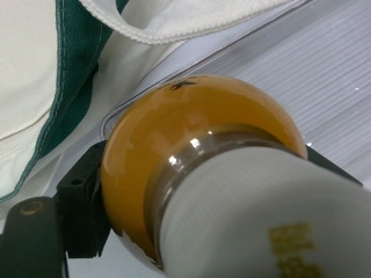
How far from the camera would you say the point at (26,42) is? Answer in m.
0.172 m.
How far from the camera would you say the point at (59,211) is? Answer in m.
0.081 m.
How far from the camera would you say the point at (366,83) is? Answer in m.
0.238 m.
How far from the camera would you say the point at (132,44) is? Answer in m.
0.148 m.
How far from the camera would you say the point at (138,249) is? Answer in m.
0.083 m.
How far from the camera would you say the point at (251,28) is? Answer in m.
0.206 m.
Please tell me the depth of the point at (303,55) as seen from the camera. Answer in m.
0.220 m.
